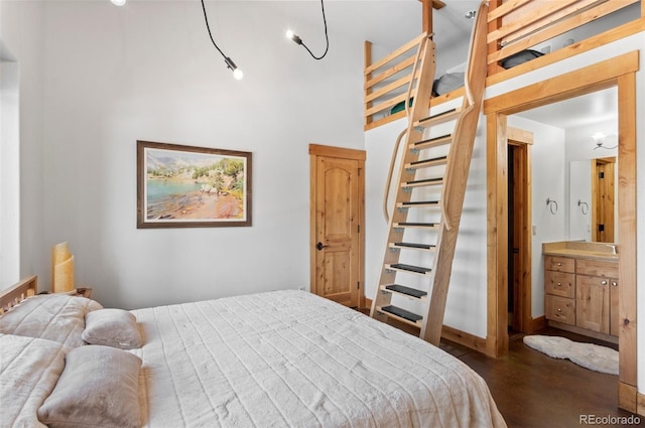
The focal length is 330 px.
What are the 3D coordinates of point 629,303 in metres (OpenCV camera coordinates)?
(1.90, 0.55, 2.07)

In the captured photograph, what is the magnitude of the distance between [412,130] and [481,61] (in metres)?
0.81

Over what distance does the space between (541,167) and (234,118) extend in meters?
3.45

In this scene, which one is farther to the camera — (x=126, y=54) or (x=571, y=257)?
(x=571, y=257)

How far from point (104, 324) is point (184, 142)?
6.60ft

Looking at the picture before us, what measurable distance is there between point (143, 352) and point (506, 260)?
2825 millimetres

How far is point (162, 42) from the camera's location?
3125mm

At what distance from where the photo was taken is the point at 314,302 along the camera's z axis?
96.7 inches

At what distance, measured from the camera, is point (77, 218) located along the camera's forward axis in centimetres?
279

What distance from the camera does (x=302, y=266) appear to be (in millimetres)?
3932

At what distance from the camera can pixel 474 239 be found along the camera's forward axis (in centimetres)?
308

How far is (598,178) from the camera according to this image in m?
3.96

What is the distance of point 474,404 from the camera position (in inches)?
53.9

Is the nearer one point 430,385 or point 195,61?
point 430,385

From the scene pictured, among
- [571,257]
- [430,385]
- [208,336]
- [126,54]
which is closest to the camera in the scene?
[430,385]

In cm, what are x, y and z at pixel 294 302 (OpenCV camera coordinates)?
(-20, 65, 245)

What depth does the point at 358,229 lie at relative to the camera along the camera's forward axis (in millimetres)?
4332

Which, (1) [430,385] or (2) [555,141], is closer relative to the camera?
(1) [430,385]

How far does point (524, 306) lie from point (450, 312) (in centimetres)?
93

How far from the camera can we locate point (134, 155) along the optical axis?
118 inches

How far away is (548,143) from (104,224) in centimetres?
469

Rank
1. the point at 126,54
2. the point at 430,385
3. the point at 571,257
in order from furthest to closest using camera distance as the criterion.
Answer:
the point at 571,257
the point at 126,54
the point at 430,385

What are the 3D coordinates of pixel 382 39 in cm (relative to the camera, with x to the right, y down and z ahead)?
(78, -226, 433)
